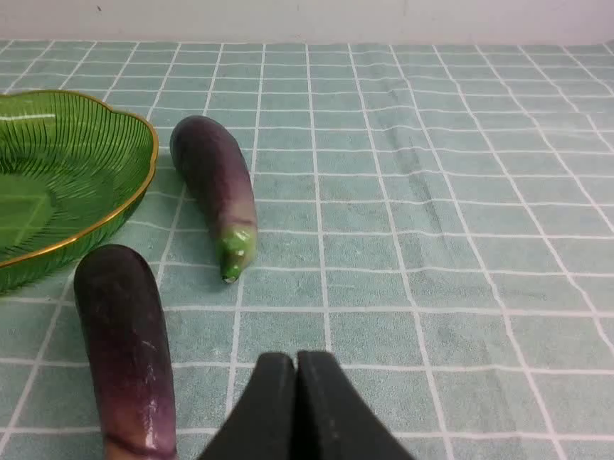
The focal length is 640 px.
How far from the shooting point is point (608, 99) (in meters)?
0.65

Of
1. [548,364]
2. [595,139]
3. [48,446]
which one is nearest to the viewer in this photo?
[48,446]

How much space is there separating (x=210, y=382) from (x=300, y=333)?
58mm

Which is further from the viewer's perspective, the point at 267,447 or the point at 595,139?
the point at 595,139

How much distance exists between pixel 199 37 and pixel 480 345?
0.56 metres

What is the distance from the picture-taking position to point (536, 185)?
497mm

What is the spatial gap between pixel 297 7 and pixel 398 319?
0.51 m

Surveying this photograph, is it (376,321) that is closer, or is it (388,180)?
(376,321)

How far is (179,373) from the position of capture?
1.046 ft

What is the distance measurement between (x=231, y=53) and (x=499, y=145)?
0.33 meters

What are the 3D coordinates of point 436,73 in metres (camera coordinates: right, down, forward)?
(0.138, -0.167, 0.698)

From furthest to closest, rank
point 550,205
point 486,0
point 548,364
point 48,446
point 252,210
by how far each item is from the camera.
point 486,0, point 550,205, point 252,210, point 548,364, point 48,446

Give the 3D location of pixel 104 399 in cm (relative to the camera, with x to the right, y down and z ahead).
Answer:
(-8.5, 7.1, 26.6)

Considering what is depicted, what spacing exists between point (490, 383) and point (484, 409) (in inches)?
0.70

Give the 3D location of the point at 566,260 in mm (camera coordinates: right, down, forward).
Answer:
(163, 19, 415)

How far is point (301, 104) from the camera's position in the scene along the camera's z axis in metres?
0.62

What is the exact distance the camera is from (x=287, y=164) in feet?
1.68

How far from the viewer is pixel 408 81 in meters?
0.67

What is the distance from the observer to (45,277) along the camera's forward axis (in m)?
0.37

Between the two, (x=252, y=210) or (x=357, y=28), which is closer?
(x=252, y=210)

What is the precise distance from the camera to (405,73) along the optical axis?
69.5cm

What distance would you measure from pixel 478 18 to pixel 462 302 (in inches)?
19.71

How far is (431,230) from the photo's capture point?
437 mm
